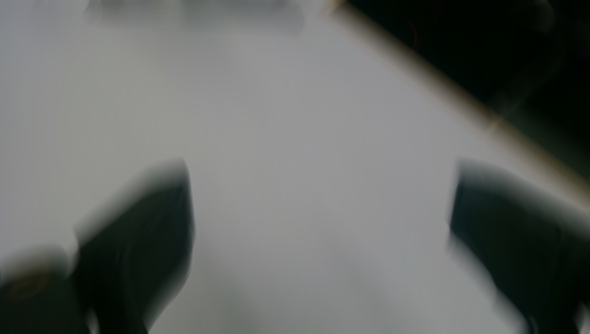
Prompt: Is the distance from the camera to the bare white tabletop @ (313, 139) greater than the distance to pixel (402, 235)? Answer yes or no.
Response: Yes.

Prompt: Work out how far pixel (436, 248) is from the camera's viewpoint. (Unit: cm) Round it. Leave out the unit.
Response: 21

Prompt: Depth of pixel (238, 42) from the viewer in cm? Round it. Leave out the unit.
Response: 31

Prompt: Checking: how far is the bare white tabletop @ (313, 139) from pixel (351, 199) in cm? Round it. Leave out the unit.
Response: 6

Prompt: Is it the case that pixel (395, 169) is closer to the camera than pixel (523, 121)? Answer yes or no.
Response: Yes.

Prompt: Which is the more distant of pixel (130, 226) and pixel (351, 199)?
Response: pixel (351, 199)

